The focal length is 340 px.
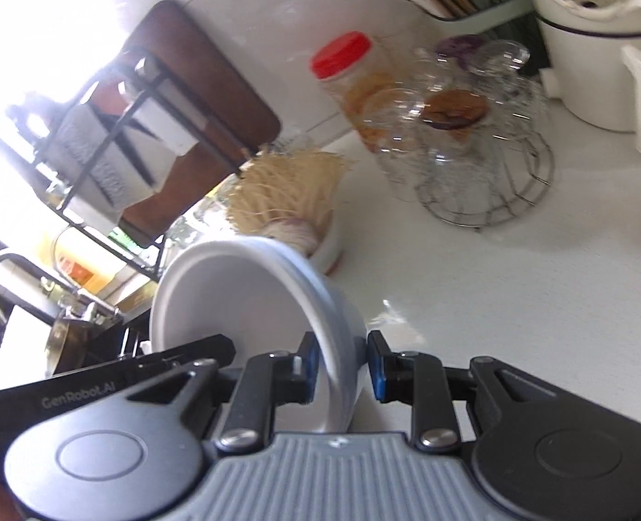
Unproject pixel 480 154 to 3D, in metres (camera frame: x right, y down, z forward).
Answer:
(0.139, -0.093, 0.264)

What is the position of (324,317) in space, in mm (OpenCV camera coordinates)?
(1, 19, 112)

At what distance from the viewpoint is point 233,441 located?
2.18 inches

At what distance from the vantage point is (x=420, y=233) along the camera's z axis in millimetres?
374

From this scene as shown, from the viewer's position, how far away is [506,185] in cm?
32.7

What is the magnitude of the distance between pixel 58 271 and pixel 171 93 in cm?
74.3

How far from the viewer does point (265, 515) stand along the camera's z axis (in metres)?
0.038

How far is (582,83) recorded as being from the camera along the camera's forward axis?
25.0 cm

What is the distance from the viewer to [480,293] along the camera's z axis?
0.962 feet

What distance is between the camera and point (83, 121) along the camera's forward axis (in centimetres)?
35.2

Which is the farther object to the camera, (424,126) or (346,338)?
(424,126)

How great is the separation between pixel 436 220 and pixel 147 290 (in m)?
0.706

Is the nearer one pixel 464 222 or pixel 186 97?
pixel 464 222

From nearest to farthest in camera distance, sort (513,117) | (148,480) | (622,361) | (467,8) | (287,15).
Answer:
(148,480)
(622,361)
(513,117)
(467,8)
(287,15)

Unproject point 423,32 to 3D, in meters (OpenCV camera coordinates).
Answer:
(0.140, -0.320, 0.382)

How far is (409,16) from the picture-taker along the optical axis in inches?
15.66

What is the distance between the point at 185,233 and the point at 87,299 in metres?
0.441

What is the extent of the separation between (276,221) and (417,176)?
16.6cm

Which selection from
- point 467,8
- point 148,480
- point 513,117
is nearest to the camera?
point 148,480

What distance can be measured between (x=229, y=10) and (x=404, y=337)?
503mm

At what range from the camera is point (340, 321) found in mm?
116

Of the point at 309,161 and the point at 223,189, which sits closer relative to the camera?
the point at 309,161

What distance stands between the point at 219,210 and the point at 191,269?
17.65 inches
